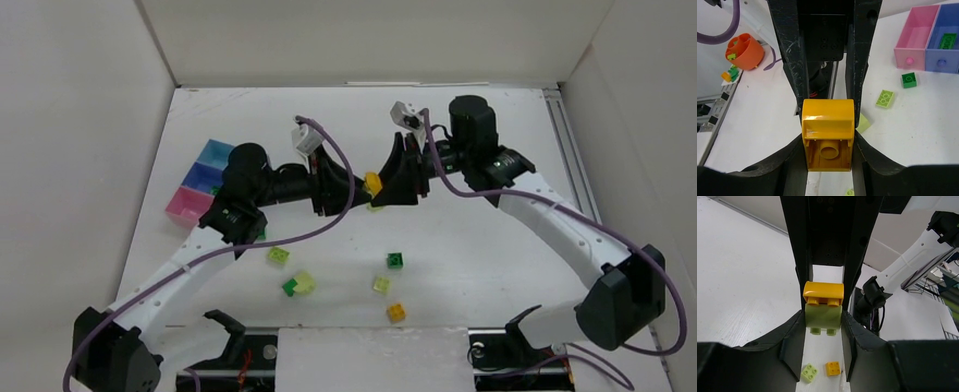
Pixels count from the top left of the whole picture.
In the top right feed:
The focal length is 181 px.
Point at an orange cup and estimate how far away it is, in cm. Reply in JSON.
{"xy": [745, 50], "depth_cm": 74.3}
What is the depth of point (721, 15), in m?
0.75
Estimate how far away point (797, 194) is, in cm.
9.5
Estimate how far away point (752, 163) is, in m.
0.55
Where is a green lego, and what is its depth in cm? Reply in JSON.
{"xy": [947, 40], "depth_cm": 47.5}
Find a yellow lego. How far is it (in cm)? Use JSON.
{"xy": [828, 137], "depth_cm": 11.5}
